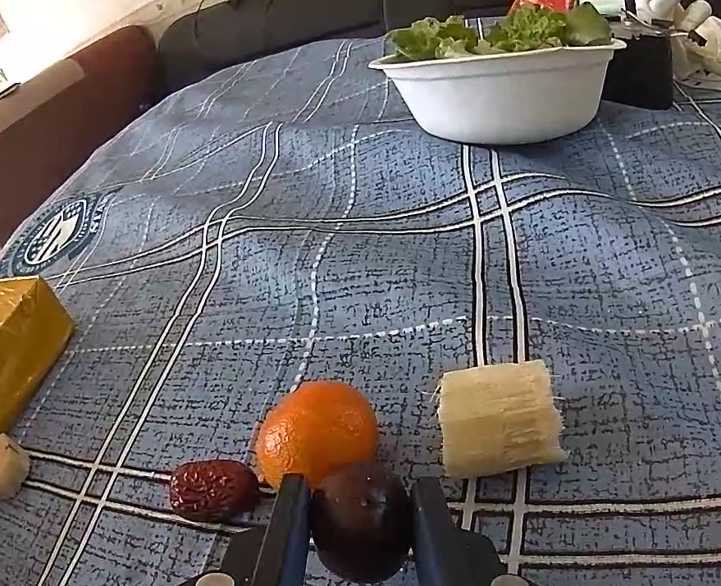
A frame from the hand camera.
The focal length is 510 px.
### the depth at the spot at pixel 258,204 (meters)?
0.310 m

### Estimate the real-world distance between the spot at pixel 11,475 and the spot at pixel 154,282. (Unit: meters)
0.142 m

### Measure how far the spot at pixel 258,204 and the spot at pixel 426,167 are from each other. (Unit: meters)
0.110 m

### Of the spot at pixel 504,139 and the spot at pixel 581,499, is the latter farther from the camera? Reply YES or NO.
NO

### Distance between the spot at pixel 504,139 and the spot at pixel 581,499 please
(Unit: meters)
0.191 m

